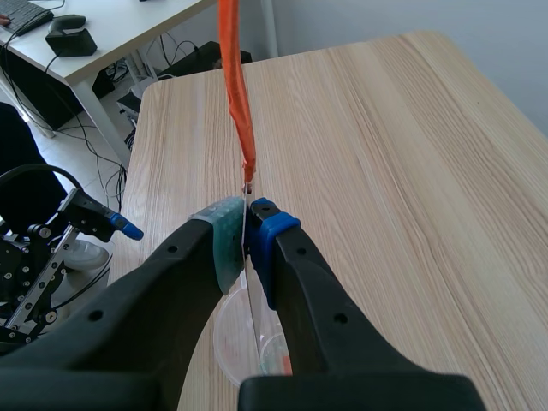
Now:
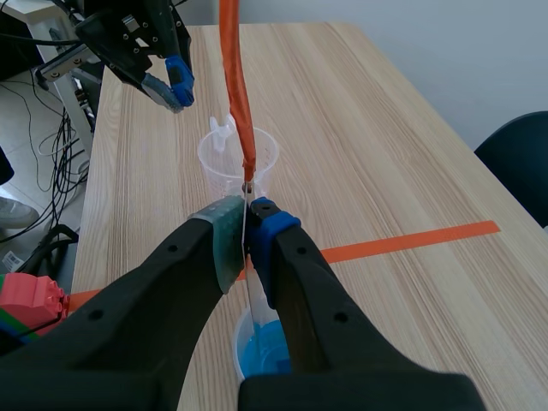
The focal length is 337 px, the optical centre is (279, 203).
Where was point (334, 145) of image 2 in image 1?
[418, 247]
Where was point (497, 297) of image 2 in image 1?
out of view
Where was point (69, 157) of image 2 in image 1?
hidden
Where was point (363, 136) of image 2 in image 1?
[462, 228]
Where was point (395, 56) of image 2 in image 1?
[495, 58]
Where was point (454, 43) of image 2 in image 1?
out of view
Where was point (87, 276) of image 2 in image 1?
out of view
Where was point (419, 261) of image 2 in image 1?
out of view
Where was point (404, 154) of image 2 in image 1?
[532, 261]
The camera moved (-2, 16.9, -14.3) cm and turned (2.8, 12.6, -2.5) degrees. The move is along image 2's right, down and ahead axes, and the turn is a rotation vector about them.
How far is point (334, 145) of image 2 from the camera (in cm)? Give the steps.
Match in image 1: (418, 247)
Lens distortion: small
Corrected for the turn = (418, 247) rotated by (-2.8, -12.6, 2.5) degrees = (336, 265)
Disparity in y = 265 − 145 = 120 px
Pixels from centre = 265 − 203 = 62 px
Depth = (focal length × move down − pixels from centre × move ahead) / disparity = (337 × 16.9 − 62 × (-14.3)) / 120 = (5695.3 − (-886.6)) / 120 = 6581.9 / 120 = 54.8 cm
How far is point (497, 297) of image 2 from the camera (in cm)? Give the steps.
Match in image 1: out of view, so can't triangulate
Depth by eye ≈ 38.4 cm
